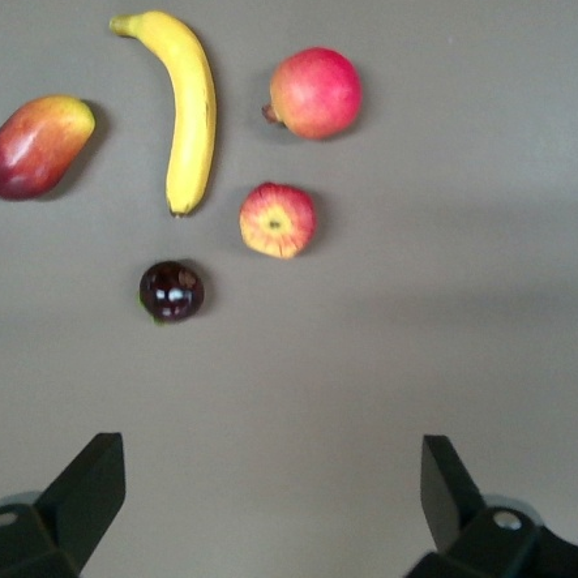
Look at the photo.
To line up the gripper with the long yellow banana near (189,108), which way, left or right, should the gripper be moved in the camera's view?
left
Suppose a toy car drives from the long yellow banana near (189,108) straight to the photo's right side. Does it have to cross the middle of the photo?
yes
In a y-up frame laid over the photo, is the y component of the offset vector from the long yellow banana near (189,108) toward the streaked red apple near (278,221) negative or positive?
negative
